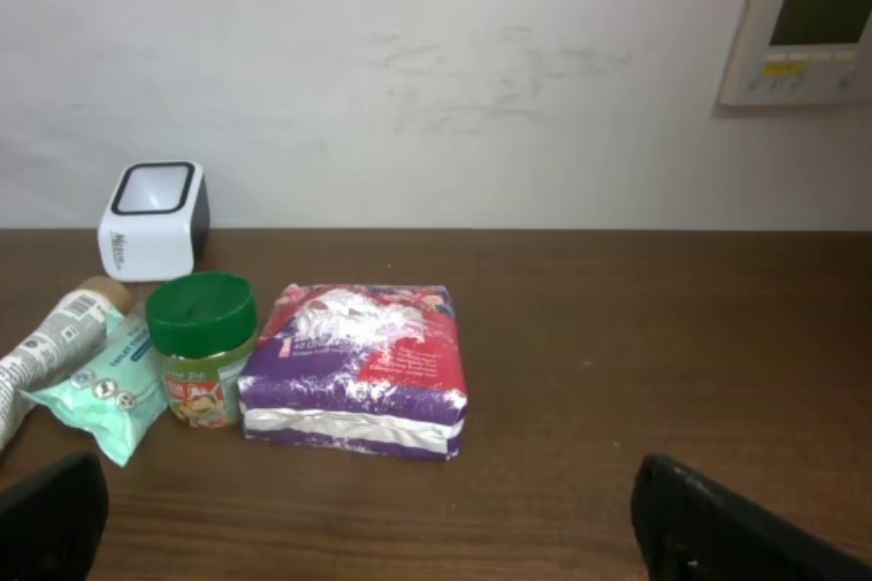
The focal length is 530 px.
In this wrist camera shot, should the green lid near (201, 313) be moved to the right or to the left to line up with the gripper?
Right.
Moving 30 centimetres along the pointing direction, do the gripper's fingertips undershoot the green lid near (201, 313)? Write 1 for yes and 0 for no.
0
